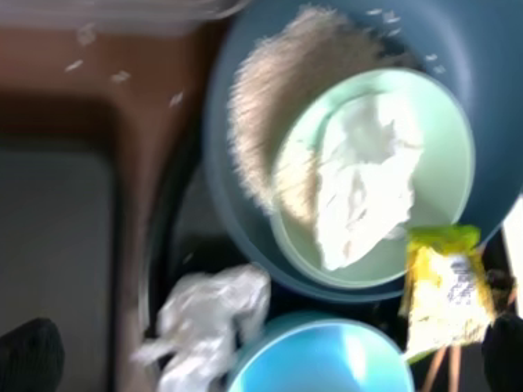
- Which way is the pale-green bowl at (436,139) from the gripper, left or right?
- right
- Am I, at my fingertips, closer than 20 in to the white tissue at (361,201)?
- yes
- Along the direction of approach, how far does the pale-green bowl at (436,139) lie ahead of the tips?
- 6.7 in
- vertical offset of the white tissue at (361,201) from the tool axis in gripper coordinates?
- down by 1.7 in
